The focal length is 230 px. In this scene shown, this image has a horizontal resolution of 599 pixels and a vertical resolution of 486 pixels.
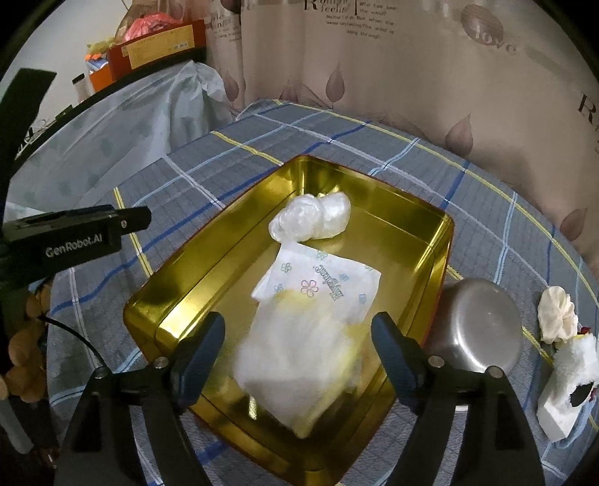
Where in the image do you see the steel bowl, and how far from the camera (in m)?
(479, 325), 0.125 m

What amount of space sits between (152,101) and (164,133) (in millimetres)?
134

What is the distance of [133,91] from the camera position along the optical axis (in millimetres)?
453

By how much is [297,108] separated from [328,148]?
21.7cm

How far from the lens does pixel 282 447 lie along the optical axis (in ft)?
0.383

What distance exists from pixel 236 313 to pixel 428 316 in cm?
14.5

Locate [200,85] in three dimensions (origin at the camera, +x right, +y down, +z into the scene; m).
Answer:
(-0.348, -0.599, 0.603)

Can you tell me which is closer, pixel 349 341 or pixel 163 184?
pixel 349 341

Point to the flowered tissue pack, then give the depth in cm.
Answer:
(318,284), 16.7 cm

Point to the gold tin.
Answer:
(436, 247)

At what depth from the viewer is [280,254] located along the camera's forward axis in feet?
0.605

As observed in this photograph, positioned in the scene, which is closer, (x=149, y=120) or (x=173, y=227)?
(x=173, y=227)

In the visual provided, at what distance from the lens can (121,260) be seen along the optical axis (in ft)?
0.696

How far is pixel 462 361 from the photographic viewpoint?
0.380 feet

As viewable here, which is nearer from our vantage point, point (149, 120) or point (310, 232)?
point (310, 232)

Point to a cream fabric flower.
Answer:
(558, 318)

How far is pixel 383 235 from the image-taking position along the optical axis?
0.224 m

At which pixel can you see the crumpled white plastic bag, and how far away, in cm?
[311,221], 19.1 cm

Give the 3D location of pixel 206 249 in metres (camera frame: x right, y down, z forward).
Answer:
(-0.077, -0.004, 0.185)

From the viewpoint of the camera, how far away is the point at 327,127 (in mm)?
382

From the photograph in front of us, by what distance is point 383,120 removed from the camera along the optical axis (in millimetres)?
389

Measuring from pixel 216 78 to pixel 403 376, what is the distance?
0.929 meters
